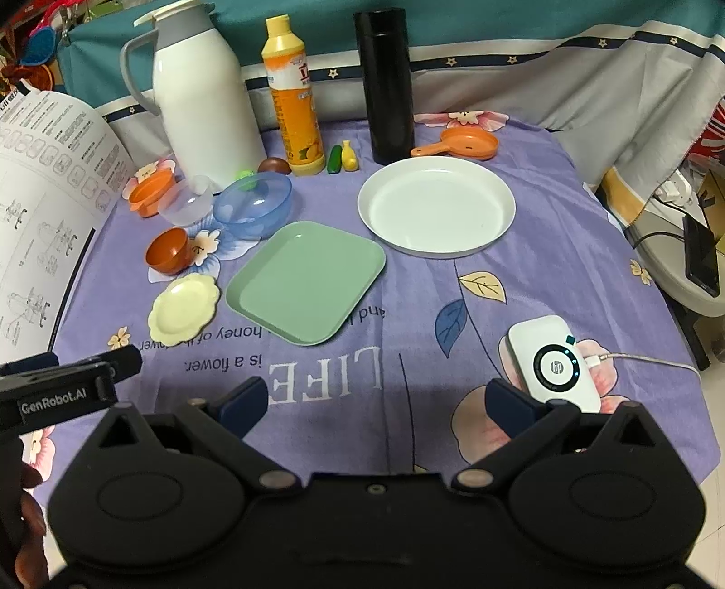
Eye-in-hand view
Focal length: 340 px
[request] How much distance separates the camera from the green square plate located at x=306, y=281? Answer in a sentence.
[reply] The z-distance from the camera to the green square plate located at x=306, y=281 is 34.6 centimetres.
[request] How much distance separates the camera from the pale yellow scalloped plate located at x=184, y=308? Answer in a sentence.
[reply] The z-distance from the camera to the pale yellow scalloped plate located at x=184, y=308 is 33.7 centimetres.
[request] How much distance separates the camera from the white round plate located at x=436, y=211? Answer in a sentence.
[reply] The z-distance from the camera to the white round plate located at x=436, y=211 is 39.3 centimetres.
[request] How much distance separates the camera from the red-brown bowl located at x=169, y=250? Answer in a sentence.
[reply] The z-distance from the camera to the red-brown bowl located at x=169, y=250 is 38.3 centimetres.
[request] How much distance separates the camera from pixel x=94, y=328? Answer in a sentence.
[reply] The z-distance from the camera to pixel x=94, y=328 is 33.6 centimetres.
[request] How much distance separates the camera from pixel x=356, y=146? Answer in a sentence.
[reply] The z-distance from the camera to pixel x=356, y=146 is 51.4 centimetres.
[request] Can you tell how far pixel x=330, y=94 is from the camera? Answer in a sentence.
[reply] In camera coordinates, pixel x=330, y=94 has a depth of 47.4 centimetres.
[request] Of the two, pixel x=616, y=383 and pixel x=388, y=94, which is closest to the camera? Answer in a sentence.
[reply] Of pixel x=616, y=383 and pixel x=388, y=94, the one in front from the camera's view is pixel x=616, y=383.
